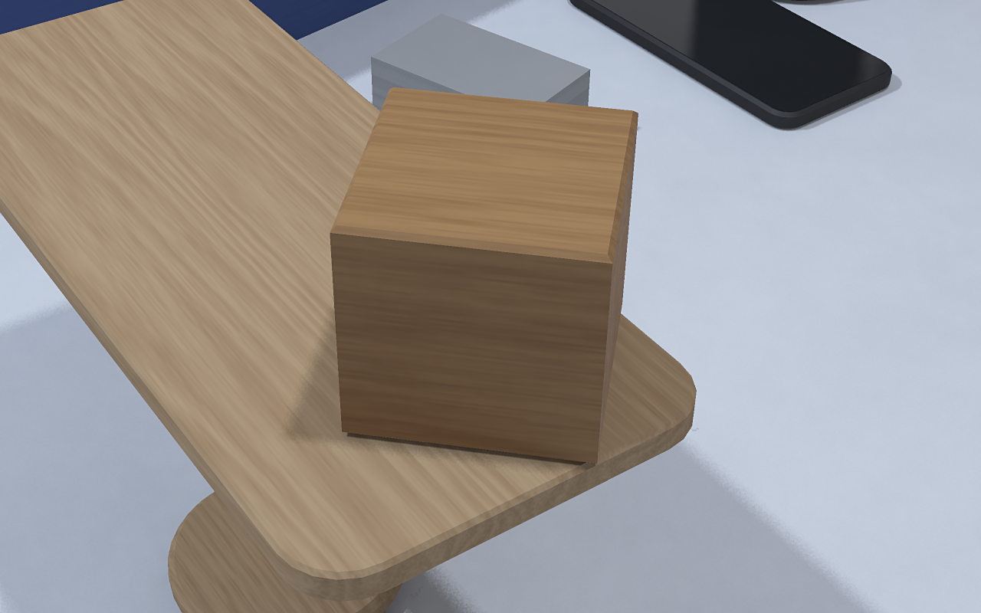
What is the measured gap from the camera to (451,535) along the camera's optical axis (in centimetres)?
29.8

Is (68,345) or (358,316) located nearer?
(358,316)

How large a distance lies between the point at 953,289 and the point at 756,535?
0.489 feet

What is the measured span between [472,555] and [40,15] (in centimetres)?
28.2

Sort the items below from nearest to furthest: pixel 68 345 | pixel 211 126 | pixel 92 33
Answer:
pixel 211 126 → pixel 92 33 → pixel 68 345

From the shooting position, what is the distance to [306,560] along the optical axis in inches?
11.47

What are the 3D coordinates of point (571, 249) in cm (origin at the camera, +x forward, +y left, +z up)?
(28.1, -1.4, 1.0)

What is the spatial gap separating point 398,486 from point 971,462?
255 mm

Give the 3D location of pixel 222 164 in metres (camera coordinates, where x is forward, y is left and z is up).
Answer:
(0.394, 0.067, 0.036)

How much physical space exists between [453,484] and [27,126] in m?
0.17

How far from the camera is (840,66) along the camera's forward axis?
674 millimetres

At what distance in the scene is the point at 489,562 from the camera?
461 millimetres

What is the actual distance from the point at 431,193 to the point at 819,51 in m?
0.43

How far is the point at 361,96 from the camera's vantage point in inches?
16.54

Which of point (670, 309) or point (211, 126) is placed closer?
point (211, 126)

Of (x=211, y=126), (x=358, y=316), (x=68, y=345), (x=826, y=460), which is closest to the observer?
(x=358, y=316)

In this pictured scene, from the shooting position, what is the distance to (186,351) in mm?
338

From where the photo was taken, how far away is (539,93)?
61.1cm

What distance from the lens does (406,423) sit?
0.31 m

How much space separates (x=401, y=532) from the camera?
29.7 cm

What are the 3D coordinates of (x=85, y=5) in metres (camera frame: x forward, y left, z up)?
(0.611, 0.157, 0.117)

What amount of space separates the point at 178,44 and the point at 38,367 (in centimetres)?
14.2

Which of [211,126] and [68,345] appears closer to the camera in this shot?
[211,126]
